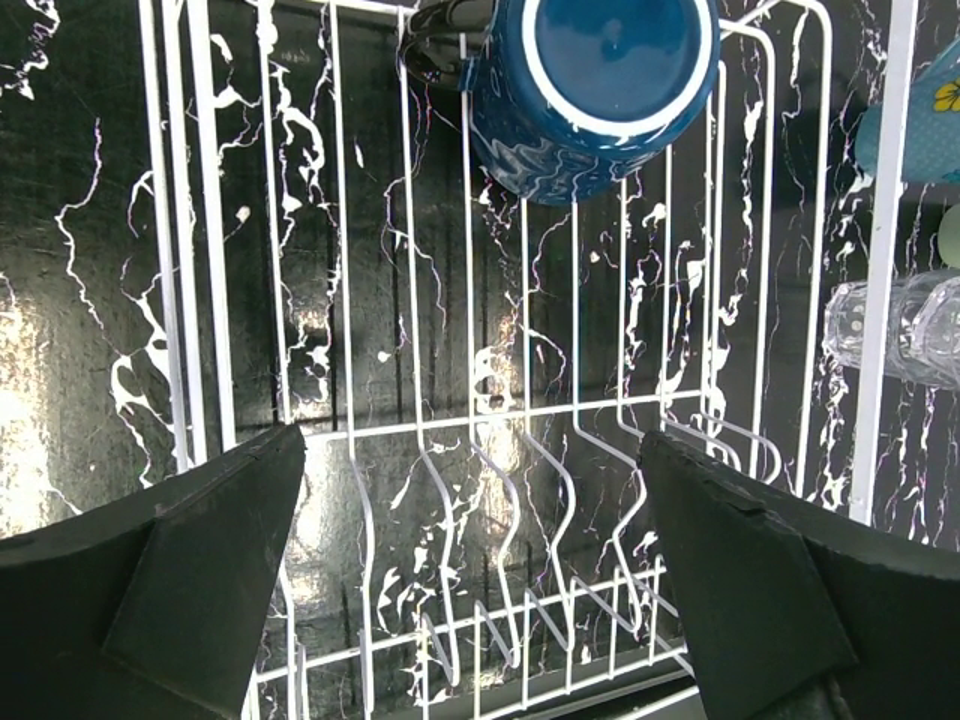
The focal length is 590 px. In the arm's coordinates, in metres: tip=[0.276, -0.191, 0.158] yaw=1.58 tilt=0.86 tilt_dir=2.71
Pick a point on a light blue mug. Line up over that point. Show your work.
Light blue mug: at (918, 128)
Going straight down, the gripper lands at: (341, 375)
Error right in the picture ≈ 0.370 m
Error up in the picture ≈ 0.154 m
Picture right, in the arm's axes = (cos(yaw), sin(yaw)) = (cos(1.58), sin(1.58)) = (-0.009, 1.000)
Picture up, in the arm's axes = (-sin(yaw), cos(yaw)) = (-1.000, -0.009)
Move = error right × picture right + error up × picture up = 0.370 × (-0.009, 1.000) + 0.154 × (-1.000, -0.009) = (-0.157, 0.369) m
Target = tip + move = (0.276, -0.191) + (-0.157, 0.369) = (0.119, 0.178) m
Length of the move = √((-0.157)² + 0.369²) = 0.401 m
Already lined up (within 0.02 m)? 0.401 ≥ 0.02, so no
